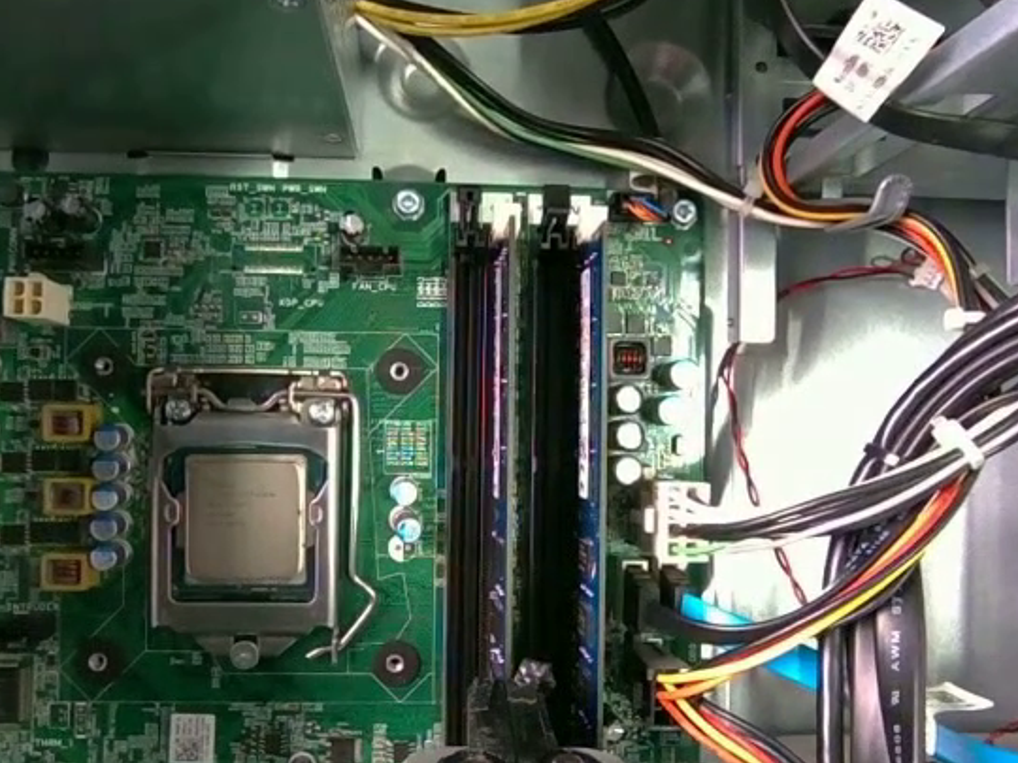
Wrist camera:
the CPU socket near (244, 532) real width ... 0.049 metres
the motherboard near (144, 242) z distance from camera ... 0.190 metres
